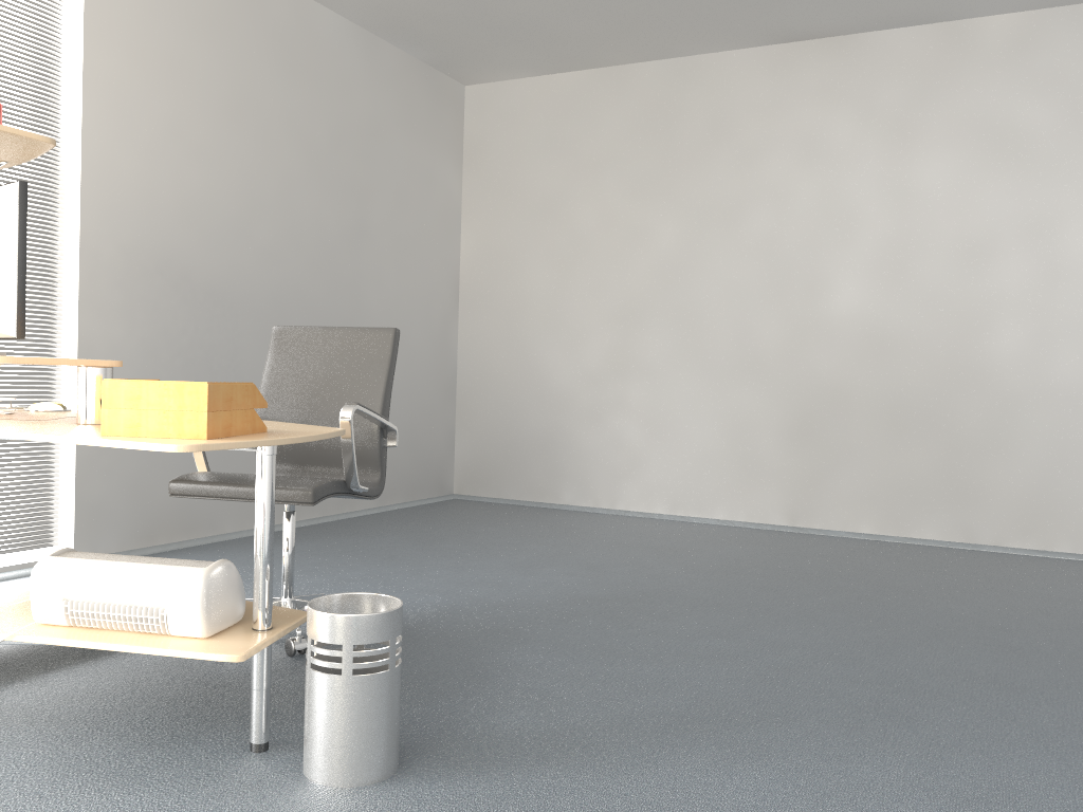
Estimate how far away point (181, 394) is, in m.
2.020
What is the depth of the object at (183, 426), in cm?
205.1
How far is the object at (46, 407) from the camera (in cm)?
291.4
